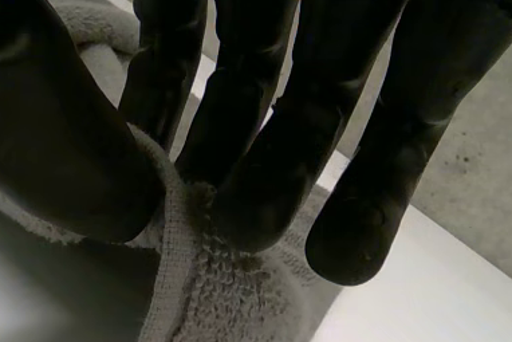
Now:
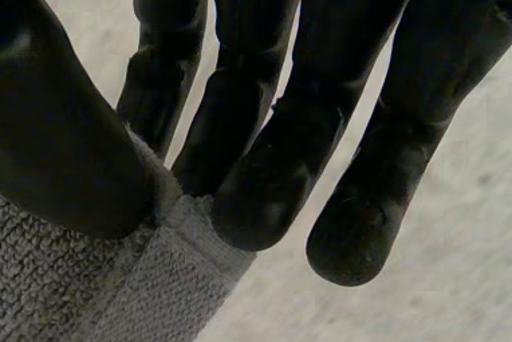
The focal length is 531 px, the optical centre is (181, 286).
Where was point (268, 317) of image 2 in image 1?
out of view
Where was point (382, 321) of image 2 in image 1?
out of view
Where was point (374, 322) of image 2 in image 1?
out of view
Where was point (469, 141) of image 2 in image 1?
out of view
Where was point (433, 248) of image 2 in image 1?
out of view
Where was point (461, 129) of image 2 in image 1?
out of view
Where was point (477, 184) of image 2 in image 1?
out of view
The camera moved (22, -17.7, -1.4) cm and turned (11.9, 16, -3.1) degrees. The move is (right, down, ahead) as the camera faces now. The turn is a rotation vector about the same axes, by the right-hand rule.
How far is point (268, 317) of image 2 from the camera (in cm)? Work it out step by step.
In image 1: out of view, so can't triangulate
Depth: about 65.3 cm
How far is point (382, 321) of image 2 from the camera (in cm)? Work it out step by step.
In image 1: out of view, so can't triangulate
Depth: about 61.4 cm
